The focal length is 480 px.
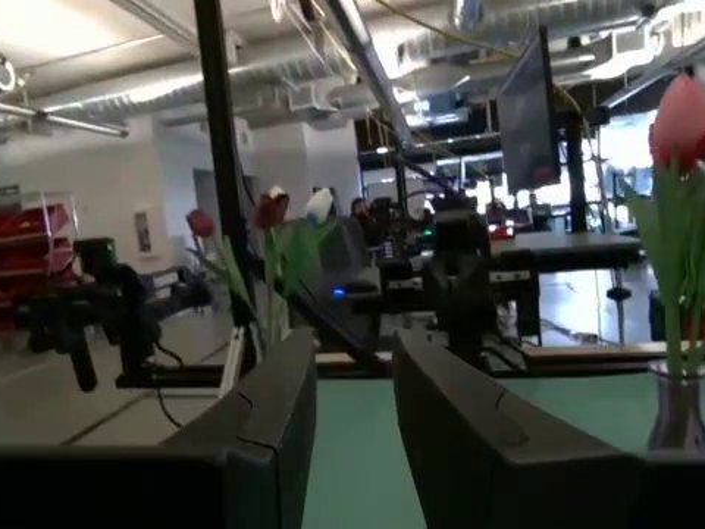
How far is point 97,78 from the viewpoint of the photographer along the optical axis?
4453 millimetres

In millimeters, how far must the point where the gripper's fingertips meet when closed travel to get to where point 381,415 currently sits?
565

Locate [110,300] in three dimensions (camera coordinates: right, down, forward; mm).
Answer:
(-420, 63, 796)

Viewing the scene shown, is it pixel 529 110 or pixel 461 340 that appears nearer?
pixel 461 340

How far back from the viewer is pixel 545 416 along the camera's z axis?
70 mm

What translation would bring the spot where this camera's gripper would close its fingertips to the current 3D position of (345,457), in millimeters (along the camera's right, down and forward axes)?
(-10, 202, 438)

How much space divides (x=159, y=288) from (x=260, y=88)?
4.371 m

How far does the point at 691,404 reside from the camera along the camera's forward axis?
1.135 ft

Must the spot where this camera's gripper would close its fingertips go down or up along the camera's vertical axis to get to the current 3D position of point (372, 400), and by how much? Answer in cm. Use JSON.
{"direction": "down", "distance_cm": 17.6}

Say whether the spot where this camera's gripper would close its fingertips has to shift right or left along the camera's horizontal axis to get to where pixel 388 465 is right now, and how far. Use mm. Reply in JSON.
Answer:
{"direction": "right", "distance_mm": 37}

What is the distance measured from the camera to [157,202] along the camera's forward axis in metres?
4.893

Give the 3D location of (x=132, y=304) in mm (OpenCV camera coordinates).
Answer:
(-397, 73, 831)

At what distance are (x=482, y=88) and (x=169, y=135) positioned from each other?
3.235 meters

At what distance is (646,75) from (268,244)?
16.524 ft

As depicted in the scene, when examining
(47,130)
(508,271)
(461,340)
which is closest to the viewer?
(508,271)

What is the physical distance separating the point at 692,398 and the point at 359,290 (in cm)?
98.2

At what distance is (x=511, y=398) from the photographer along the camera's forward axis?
7.5cm

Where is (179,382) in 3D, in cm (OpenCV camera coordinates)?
(-31.5, 21.6, 84.7)

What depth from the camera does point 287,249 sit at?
0.615 meters

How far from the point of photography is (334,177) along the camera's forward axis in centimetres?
504.2

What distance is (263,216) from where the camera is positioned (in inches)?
21.60

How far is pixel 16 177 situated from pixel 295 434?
231.53 inches

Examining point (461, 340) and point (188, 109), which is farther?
point (188, 109)

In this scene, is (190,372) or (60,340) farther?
(190,372)

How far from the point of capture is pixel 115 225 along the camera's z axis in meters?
4.841

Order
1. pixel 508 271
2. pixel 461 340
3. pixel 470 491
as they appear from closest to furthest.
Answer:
pixel 470 491 → pixel 508 271 → pixel 461 340

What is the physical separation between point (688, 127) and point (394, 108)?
4.732m
